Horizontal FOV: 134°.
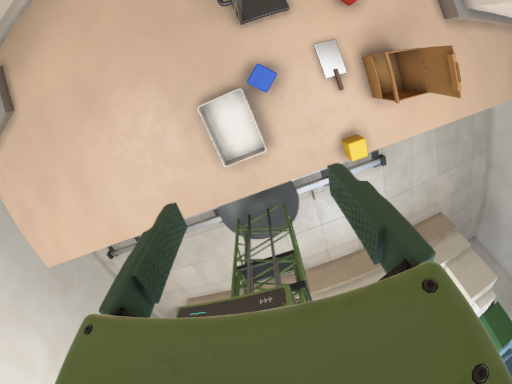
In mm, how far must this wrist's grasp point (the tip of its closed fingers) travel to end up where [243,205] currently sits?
1153

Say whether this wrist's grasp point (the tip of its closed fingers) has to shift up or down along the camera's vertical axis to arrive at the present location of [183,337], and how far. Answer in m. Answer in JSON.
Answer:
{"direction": "down", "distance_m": 0.030}

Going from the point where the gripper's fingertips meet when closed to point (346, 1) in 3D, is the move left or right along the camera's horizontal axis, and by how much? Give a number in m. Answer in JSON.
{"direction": "right", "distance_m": 0.218}

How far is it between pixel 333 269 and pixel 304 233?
1.531ft

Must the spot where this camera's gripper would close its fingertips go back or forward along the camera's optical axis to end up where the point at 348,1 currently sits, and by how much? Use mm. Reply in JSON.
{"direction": "forward", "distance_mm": 199}

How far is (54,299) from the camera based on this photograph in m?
1.152

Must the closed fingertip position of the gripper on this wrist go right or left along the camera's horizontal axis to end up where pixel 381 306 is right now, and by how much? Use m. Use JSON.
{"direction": "right", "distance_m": 0.029}

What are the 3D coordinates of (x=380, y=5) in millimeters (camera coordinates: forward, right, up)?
(355, 324, 485)

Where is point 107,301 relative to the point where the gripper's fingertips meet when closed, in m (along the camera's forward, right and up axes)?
(-0.076, -0.061, -0.042)

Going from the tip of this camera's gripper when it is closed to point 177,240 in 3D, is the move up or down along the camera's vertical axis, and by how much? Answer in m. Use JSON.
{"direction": "down", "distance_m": 0.027}

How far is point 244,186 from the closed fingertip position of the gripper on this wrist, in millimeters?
441

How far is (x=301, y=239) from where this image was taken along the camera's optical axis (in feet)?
5.756

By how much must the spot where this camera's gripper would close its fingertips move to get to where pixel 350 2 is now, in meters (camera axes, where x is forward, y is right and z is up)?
(0.199, 0.226, 0.452)

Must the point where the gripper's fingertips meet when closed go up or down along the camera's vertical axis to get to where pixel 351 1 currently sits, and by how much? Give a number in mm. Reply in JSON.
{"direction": "up", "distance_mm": 449}

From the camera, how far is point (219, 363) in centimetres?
3.4

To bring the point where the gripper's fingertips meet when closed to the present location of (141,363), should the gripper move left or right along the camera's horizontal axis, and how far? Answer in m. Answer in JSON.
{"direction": "left", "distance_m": 0.024}

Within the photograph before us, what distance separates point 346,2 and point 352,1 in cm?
2.3

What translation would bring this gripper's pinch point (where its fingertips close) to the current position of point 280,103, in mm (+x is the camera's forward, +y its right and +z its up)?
(343, 60, 214)

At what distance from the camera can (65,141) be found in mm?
499
